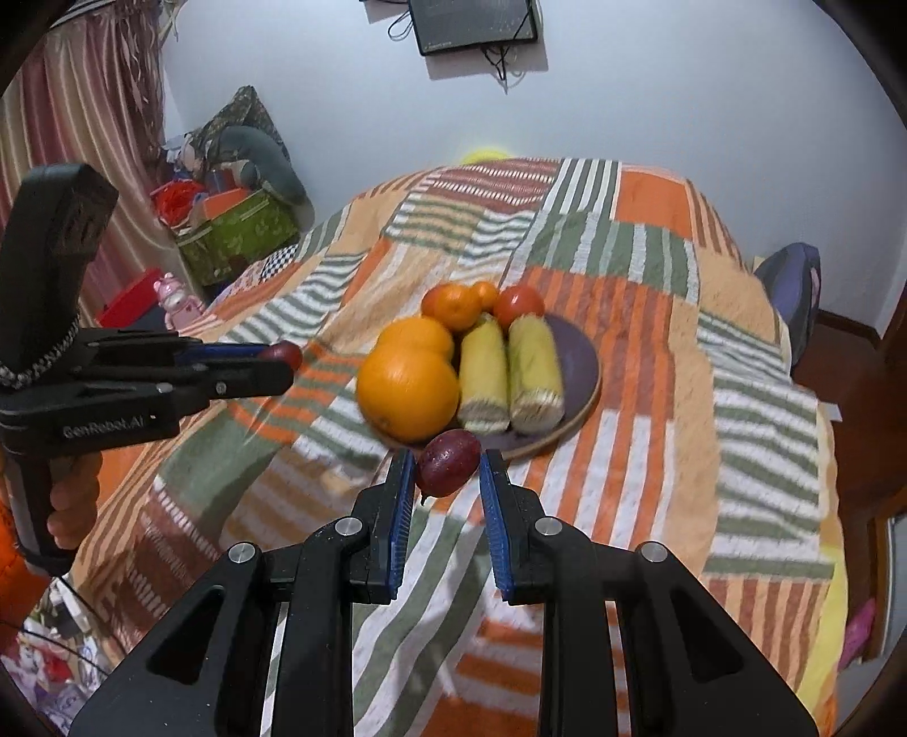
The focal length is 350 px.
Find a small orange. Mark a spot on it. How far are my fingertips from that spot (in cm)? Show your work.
Where the fingertips would meet: at (446, 472), depth ≈ 12.9 cm
Small orange: at (417, 331), depth ≈ 26.8 cm
Forward = object depth - fingertip depth = 26.8 - 12.9 = 13.9 cm
Right of the fingertips ≈ -2.1 cm
Down from the fingertips ≈ -7.1 cm
Distance = √(forward² + right² + down²) = √(13.9² + (-2.1)² + (-7.1)²) = 15.7 cm
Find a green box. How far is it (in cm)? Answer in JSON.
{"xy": [256, 226], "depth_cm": 129.3}
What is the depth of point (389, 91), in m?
0.97
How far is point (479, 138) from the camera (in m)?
1.04
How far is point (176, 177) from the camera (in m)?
1.20
